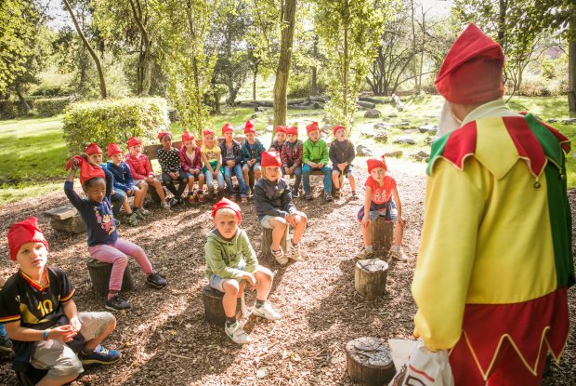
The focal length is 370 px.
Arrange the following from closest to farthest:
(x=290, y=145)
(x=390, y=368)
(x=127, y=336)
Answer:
(x=390, y=368) → (x=127, y=336) → (x=290, y=145)

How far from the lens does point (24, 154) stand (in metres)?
13.3

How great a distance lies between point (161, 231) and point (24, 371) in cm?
357

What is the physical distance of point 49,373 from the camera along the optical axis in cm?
272

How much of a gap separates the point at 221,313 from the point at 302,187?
478cm

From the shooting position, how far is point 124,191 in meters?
6.70

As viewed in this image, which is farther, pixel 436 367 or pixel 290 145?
pixel 290 145

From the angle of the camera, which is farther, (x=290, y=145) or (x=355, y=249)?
(x=290, y=145)

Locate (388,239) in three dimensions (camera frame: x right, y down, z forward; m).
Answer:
(1.41, 0.65, 5.13)

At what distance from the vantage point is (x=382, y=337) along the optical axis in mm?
3391

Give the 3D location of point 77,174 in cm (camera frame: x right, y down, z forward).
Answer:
(-598, -53, 1039)

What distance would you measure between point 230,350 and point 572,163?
8.96 meters

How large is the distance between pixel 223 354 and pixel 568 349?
288cm

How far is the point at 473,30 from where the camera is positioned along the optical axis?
1528 millimetres

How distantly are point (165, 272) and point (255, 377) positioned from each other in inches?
90.8

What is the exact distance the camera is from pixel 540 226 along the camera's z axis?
1.32 m

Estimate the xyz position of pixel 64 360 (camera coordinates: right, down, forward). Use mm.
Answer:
(-1697, 1270, 2779)

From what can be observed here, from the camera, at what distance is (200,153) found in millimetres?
7723

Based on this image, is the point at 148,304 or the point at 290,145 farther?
the point at 290,145

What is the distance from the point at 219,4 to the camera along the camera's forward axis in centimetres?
1052

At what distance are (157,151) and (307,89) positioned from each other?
28.3m

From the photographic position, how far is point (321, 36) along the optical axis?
1046cm

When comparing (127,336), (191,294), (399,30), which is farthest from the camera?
(399,30)
